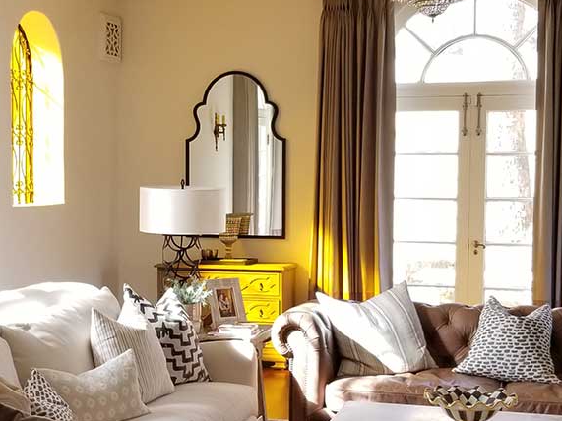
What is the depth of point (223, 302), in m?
6.184
